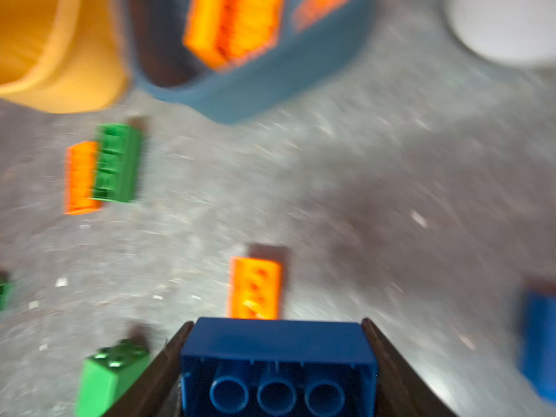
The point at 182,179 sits 7.9 inches from the camera.
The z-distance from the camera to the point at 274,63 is 4.7 inches.
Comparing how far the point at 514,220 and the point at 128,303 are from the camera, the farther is the point at 128,303.
